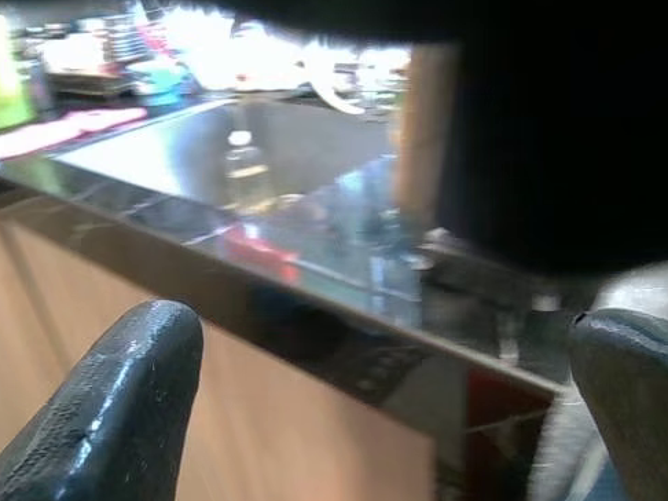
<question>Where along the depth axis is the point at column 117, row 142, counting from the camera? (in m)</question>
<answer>It's 1.034 metres away.</answer>
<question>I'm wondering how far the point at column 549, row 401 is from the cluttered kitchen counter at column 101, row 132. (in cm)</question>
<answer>The distance is about 96.4 centimetres.</answer>
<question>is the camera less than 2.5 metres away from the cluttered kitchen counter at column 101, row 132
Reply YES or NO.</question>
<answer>YES</answer>
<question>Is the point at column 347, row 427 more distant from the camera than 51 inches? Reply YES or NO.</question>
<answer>NO</answer>
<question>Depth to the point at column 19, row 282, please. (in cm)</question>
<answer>109.2 centimetres or so.</answer>
